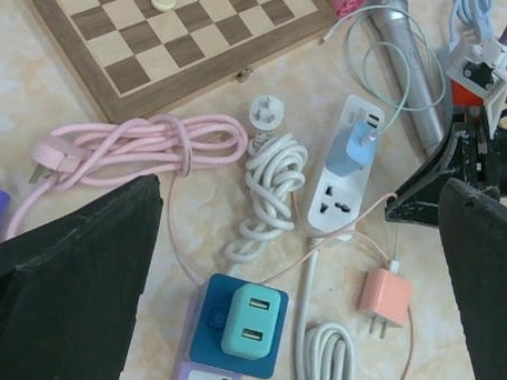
Input: From the camera's view, to sweep the plug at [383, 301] away from the gripper, do you sweep to the left?
Output: No
Input: To protect a centred gripper from the white power strip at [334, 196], on which side should a bumper pad go, left or right?
Output: Right
Input: Suppose a camera move to centre the white power strip is too large. Which side of centre will the white power strip end up on, right or left?
Output: Left
Input: If the photo were flipped upside down, which of the plug or the white power strip would end up nearer the top edge?
Output: The plug
Input: If you swept your eyes down from the top edge of the picture, which of the plug or the white power strip would you come to first?
Output: The white power strip
